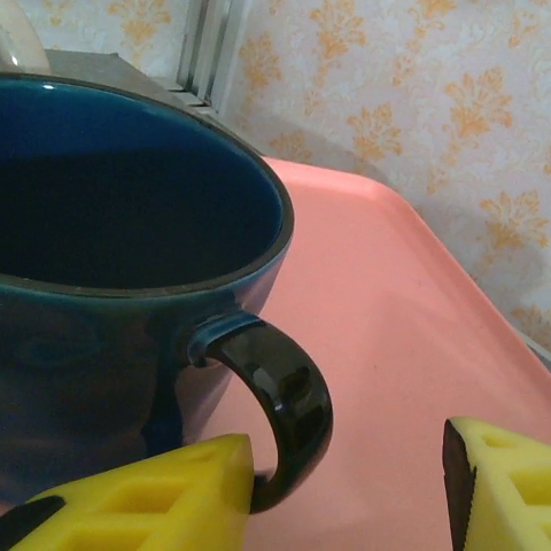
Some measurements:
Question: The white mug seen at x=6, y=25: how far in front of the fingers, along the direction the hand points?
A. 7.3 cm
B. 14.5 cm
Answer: A

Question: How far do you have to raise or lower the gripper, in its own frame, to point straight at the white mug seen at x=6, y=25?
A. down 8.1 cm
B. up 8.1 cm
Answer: B

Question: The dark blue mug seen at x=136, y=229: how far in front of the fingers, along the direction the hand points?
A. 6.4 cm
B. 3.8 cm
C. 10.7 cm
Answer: A

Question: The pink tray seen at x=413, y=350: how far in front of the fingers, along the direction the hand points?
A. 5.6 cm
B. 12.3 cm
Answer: B

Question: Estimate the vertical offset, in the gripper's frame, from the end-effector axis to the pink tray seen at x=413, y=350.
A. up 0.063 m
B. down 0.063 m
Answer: B

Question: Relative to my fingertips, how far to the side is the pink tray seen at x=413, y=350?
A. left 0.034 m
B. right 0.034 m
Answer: B

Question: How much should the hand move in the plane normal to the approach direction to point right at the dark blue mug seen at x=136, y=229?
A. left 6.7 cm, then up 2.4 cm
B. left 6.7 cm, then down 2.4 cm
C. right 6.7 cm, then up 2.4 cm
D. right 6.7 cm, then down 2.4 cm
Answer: A

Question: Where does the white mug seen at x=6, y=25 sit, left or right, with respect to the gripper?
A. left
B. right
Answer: A

